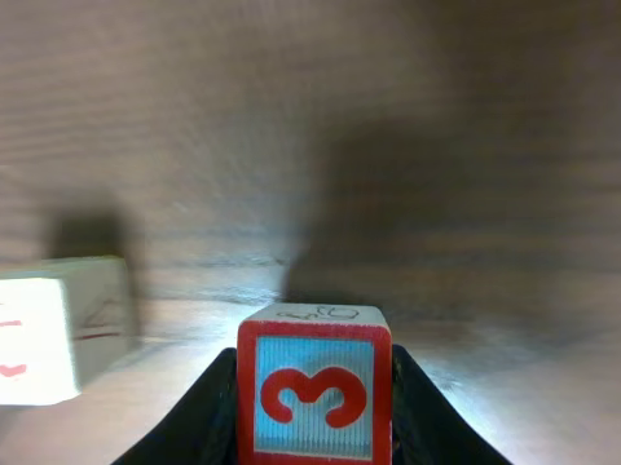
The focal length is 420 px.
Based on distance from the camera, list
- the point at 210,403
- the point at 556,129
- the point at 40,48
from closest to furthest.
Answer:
the point at 210,403 → the point at 556,129 → the point at 40,48

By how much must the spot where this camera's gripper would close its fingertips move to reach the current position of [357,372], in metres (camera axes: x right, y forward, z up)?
(0.010, -0.019, 0.009)

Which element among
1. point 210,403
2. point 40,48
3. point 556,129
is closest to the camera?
point 210,403

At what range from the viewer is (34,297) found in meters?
0.097

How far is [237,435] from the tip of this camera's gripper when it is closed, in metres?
0.021

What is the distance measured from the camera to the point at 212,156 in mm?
116

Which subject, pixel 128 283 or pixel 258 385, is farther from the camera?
pixel 128 283

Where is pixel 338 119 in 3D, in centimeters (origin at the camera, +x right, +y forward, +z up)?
(0.7, 10.9, 3.0)

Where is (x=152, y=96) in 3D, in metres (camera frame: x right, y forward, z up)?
(-0.045, 0.117, 0.039)

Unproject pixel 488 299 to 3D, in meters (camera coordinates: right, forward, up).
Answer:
(0.046, 0.108, -0.017)

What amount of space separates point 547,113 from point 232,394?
96 mm

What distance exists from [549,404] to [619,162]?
63mm

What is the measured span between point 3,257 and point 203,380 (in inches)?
3.87

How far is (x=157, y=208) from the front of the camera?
0.397ft

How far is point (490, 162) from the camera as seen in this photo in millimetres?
104

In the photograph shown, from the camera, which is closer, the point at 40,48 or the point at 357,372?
the point at 357,372

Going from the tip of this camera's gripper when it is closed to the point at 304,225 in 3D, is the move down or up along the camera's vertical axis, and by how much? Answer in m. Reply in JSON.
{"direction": "up", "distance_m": 0.036}

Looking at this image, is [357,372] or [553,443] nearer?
[357,372]

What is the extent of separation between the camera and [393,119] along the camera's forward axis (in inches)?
4.21

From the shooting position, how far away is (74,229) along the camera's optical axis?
12.6 cm

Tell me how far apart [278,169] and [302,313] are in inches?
1.63

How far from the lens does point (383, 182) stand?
0.109m

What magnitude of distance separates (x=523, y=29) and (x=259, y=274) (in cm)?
9.1

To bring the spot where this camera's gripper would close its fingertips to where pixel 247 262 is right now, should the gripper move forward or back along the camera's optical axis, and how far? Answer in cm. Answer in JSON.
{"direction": "forward", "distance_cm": 2.3}

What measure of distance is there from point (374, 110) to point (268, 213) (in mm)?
39

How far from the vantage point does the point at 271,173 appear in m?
0.114

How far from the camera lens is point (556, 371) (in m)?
0.107
